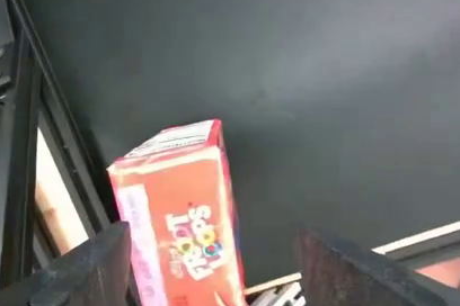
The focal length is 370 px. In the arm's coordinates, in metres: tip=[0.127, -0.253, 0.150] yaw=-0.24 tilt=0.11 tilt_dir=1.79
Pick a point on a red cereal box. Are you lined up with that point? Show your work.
Red cereal box: at (169, 177)
Spot straight below the gripper: (212, 207)
Gap right in the picture ≈ -0.015 m
Gap up in the picture ≈ 0.011 m
Picture right, in the arm's axes = (cos(yaw), sin(yaw)) = (cos(-0.24), sin(-0.24)) = (0.971, -0.238)
Picture up, in the arm's axes = (-sin(yaw), cos(yaw)) = (0.238, 0.971)
Move = gap right * picture right + gap up * picture up = -0.015 * (0.971, -0.238) + 0.011 * (0.238, 0.971) = (-0.012, 0.014) m
New position = tip + move = (0.127, -0.253) + (-0.012, 0.014) = (0.115, -0.239) m
Length of the move = sqrt((-0.012)^2 + 0.014^2) = 0.018 m
Lined up (within 0.02 m)? 0.018 < 0.02, so yes
